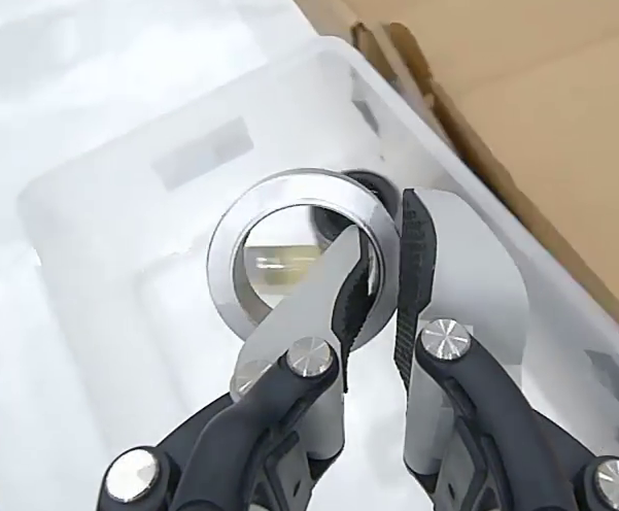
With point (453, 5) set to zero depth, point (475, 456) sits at -10.0 inches.
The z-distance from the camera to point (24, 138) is 17.4 inches.
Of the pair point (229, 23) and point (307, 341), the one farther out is point (229, 23).
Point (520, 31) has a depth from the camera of 12.7 inches.
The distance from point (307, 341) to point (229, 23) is 17.2 inches.
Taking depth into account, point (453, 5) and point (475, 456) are 13.1 inches apart.
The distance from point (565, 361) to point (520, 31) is 9.0 inches.
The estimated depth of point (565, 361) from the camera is 9.6 inches.
